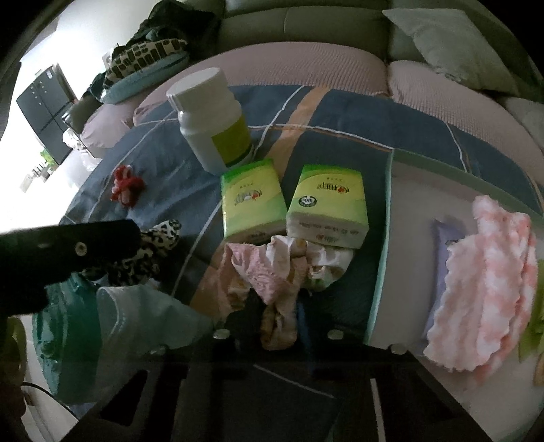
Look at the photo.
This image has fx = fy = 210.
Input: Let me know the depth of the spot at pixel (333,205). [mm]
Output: Around 114 millimeters.
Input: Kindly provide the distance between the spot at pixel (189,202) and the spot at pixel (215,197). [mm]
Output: I get 26 millimeters.
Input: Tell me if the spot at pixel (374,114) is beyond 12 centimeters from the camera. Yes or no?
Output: yes
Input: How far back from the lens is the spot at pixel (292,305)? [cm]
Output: 10.5 centimeters from the camera.
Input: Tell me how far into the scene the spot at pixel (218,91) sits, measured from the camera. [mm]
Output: I'd say 122 millimeters.
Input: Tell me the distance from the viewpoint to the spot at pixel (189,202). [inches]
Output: The camera is 6.9 inches from the spot at pixel (189,202).
